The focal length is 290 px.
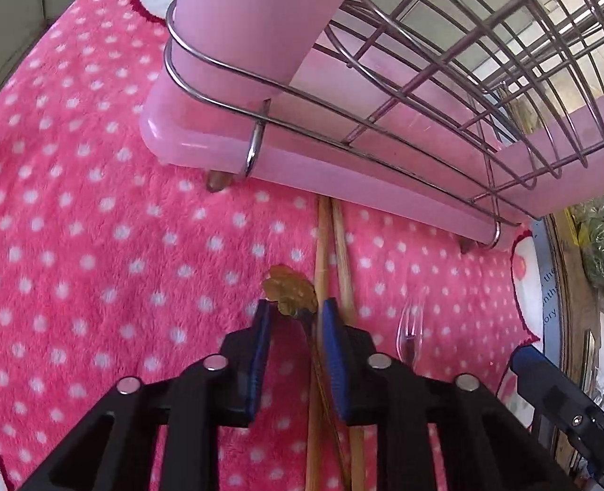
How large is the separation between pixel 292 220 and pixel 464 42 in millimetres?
112

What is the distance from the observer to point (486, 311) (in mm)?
201

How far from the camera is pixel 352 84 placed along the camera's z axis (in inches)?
5.62

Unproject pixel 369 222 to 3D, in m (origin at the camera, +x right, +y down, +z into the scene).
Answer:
(0.040, -0.013, 0.168)

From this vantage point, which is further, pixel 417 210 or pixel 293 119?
pixel 417 210

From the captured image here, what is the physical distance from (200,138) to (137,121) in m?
0.054

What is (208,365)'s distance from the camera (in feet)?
0.253

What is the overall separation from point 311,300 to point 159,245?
75 mm

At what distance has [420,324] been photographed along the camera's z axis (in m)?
0.165

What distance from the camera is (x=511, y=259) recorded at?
0.246 meters

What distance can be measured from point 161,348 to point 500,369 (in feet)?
0.836

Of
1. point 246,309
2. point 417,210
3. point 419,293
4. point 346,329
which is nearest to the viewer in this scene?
point 346,329

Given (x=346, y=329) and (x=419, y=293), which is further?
(x=419, y=293)

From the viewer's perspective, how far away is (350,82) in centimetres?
14.2

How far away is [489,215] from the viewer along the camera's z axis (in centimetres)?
16.7

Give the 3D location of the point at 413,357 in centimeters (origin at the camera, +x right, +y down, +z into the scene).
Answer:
(6.7, 6.7, 15.6)

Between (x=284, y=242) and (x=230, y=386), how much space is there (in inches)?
3.19

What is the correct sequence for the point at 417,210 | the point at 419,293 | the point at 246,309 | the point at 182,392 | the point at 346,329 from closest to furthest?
the point at 182,392 < the point at 346,329 < the point at 246,309 < the point at 417,210 < the point at 419,293

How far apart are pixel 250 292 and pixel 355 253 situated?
63 mm

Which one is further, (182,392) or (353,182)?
(353,182)

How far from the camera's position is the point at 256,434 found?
0.361 feet

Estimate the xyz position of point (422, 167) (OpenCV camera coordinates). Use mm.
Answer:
(64, -41, 141)

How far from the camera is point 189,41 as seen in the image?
7.4 cm
